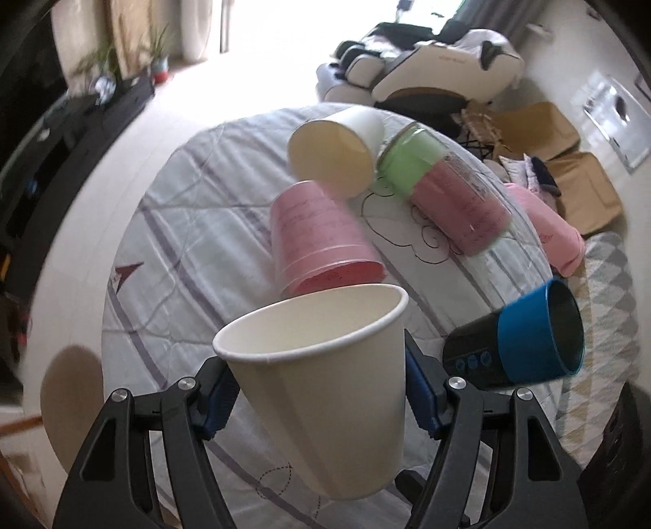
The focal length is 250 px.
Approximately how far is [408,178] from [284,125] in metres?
0.145

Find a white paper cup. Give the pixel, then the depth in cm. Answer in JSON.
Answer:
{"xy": [325, 387], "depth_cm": 6.1}

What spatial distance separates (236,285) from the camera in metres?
0.167

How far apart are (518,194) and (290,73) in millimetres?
1844

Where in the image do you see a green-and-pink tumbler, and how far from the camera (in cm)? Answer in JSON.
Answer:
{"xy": [443, 195], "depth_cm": 18.9}

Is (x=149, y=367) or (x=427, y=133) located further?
(x=427, y=133)

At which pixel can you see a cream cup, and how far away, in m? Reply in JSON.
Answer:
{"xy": [333, 147], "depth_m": 0.169}

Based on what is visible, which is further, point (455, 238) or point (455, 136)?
point (455, 136)

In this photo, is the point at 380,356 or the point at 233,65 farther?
the point at 233,65

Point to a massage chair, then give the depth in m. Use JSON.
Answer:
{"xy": [422, 78], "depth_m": 1.087}

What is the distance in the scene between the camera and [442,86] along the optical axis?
1132 mm

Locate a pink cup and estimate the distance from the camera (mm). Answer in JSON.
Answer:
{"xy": [317, 239], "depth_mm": 134}

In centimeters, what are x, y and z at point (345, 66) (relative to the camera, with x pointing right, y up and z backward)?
(16.2, 130.3, -122.4)

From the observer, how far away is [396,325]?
0.230ft

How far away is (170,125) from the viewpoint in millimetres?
1114

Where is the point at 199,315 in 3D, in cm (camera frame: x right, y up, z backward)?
(-8.1, -3.2, -15.3)

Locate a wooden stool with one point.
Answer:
(69, 398)

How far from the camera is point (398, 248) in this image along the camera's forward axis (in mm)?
210

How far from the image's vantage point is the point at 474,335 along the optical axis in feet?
0.498

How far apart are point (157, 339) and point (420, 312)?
7.87 inches

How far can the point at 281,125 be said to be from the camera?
239mm

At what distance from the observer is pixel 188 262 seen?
165mm

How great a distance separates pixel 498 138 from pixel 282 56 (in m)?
1.957
